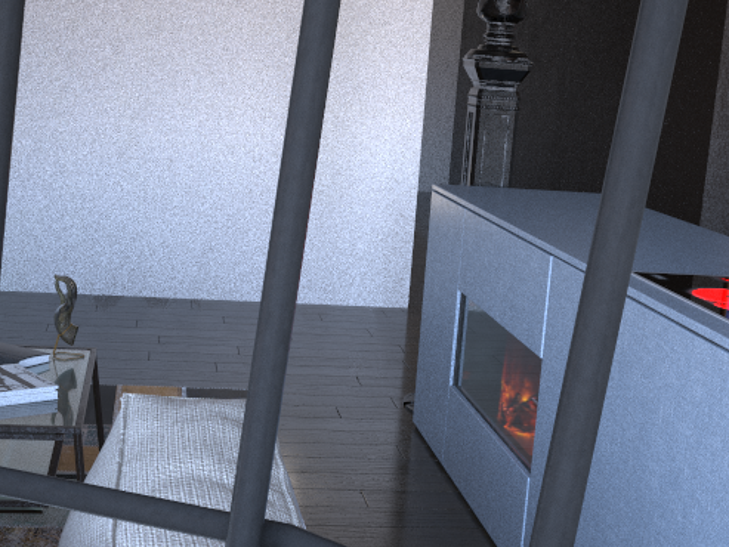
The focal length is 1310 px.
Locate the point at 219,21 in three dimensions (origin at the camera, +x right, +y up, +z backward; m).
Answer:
(-0.69, 1.20, -6.28)

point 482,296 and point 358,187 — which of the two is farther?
point 358,187

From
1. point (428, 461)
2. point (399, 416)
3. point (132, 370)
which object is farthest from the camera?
point (132, 370)

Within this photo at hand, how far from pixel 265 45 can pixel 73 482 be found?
5972 mm

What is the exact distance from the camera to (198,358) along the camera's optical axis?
5.27 metres

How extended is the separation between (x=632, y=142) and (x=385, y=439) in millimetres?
4046

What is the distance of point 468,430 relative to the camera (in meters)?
3.76

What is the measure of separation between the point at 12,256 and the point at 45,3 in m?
1.20

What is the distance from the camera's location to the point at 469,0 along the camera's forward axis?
1212cm

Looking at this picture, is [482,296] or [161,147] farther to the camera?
[161,147]

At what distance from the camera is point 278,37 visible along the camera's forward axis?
6.33 meters

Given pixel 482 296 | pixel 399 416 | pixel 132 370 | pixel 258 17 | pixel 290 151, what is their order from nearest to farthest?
1. pixel 290 151
2. pixel 482 296
3. pixel 399 416
4. pixel 132 370
5. pixel 258 17

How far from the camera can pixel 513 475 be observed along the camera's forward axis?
10.8ft

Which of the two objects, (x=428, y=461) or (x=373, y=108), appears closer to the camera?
(x=428, y=461)

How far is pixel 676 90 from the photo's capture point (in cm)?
723

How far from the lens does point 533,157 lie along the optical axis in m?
9.87

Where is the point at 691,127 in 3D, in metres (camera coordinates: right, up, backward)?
(1.74, 0.77, -7.00)

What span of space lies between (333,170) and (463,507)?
302cm

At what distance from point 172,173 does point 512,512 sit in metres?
3.52

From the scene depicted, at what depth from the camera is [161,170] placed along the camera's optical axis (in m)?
6.35

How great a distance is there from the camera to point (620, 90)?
26.6 ft

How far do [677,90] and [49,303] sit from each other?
11.7ft

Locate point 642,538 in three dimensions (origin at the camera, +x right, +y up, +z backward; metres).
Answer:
(0.52, -0.50, -2.43)
